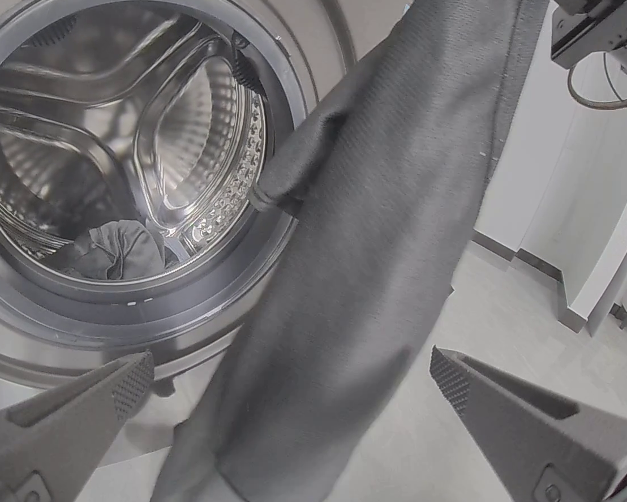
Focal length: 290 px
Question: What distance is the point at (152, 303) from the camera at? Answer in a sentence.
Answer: The point at (152, 303) is at a depth of 31.0 cm.

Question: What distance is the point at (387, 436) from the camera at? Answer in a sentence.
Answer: The point at (387, 436) is at a depth of 60.2 cm.

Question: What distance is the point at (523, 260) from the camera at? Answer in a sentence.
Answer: The point at (523, 260) is at a depth of 229.2 cm.

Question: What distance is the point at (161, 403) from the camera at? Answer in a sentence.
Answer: The point at (161, 403) is at a depth of 34.4 cm.

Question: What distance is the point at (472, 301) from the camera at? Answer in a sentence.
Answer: The point at (472, 301) is at a depth of 131.9 cm.

